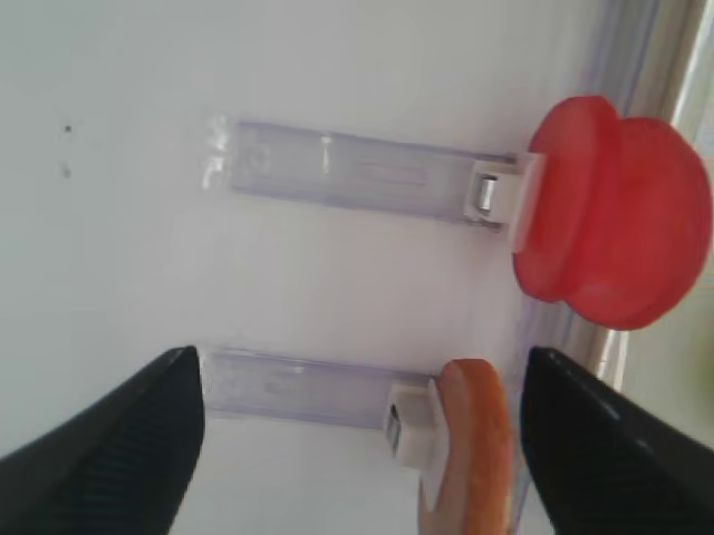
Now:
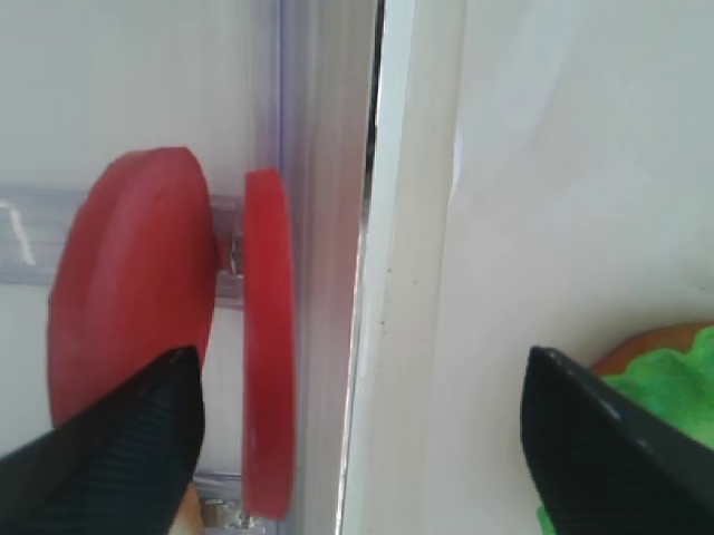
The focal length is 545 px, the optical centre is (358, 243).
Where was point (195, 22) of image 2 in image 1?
[543, 40]
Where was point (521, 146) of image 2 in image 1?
out of view
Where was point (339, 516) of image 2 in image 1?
hidden
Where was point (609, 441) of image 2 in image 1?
on the gripper
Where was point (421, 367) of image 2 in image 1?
hidden
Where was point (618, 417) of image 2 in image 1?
on the gripper
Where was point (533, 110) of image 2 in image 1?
out of view
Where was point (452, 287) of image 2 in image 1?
hidden
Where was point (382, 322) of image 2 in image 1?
hidden
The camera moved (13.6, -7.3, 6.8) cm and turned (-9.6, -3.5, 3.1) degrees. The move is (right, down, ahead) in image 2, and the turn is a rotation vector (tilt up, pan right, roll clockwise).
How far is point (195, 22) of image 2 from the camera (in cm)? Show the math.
Same point in image 1: (543, 40)
Lens distortion: small
Without the rotation = (543, 40) rotated by (9.6, 3.5, -3.1) degrees = (583, -91)
Parallax in x = 583 − 195 = 388 px
Pixels from centre = 583 − 358 = 225 px
Depth = (focal length × move right − pixels from centre × move ahead) ÷ parallax = (545 × 13.6 − 225 × 6.8) ÷ 388 = (7412 − 1530) ÷ 388 = 5882 ÷ 388 = 15.2 cm
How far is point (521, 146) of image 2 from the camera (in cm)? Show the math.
Same point in image 1: out of view, so can't triangulate
Estimated depth ≈ 16.6 cm
